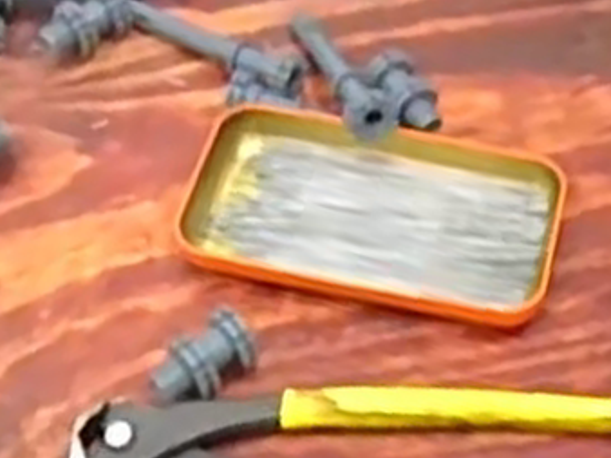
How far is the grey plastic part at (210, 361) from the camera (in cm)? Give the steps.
Endpoints: (155, 397), (249, 330)
Physical size ≈ 4.2 cm
Apparent size = sqrt((249 - 155)^2 + (397 - 330)^2) = 115 px
Focal length ≈ 1330 px
Distance = focal length * physical size / apparent size = 1330 * 4.2 / 115 = 48.6 cm
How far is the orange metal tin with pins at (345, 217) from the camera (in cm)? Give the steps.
Endpoints: (192, 177), (558, 249)
Physical size ≈ 14.7 cm
Apparent size = sqrt((558 - 192)^2 + (249 - 177)^2) = 373 px
Distance = focal length * physical size / apparent size = 1330 * 14.7 / 373 = 52.4 cm
